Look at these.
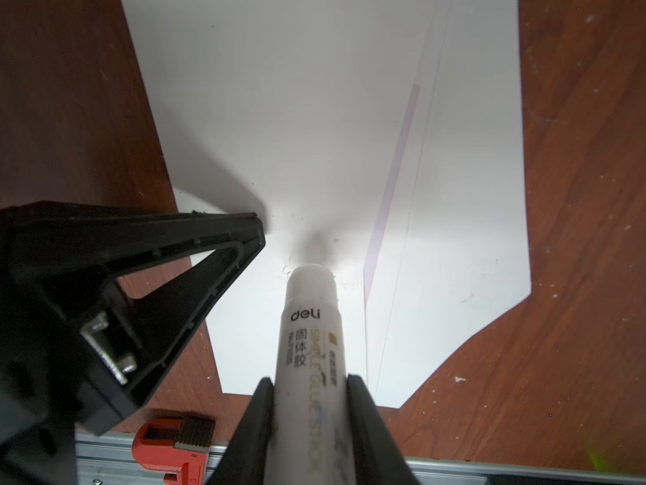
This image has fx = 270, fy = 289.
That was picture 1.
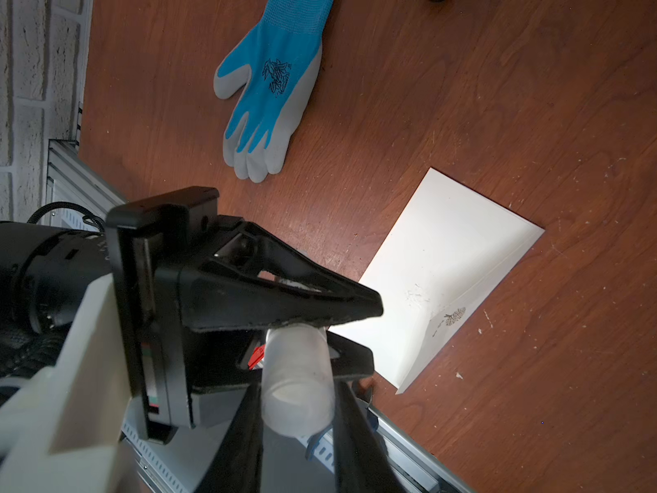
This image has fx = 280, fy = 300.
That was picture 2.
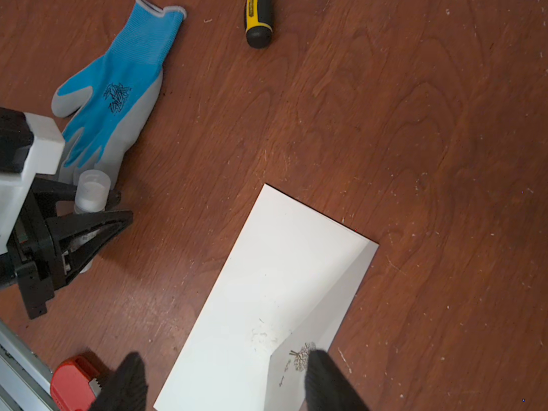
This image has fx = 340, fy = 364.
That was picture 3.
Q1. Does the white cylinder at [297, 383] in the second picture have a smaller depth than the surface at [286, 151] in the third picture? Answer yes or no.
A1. Yes.

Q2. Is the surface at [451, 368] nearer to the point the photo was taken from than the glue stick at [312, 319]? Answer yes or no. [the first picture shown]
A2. No.

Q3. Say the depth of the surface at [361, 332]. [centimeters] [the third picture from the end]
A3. ~16.7 centimeters.

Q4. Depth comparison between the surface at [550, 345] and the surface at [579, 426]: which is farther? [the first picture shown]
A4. The surface at [579, 426].

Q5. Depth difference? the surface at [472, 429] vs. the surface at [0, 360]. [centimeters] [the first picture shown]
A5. ~16.8 centimeters.

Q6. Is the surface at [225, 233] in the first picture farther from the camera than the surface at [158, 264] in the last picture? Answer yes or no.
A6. No.

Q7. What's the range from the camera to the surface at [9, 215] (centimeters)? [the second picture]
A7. ~47.3 centimeters.

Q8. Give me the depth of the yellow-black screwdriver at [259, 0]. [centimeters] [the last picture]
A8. ~31.8 centimeters.

